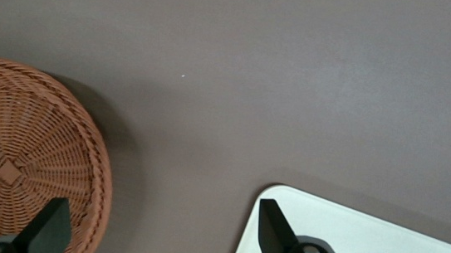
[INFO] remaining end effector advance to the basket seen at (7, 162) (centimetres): 24
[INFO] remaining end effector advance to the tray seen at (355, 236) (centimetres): 22
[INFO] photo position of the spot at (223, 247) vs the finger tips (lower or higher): lower
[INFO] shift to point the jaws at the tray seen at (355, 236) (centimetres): 22 right, 16 down
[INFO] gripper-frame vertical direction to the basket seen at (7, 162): down
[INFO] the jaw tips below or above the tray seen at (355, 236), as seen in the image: above
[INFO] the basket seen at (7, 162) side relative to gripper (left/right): left
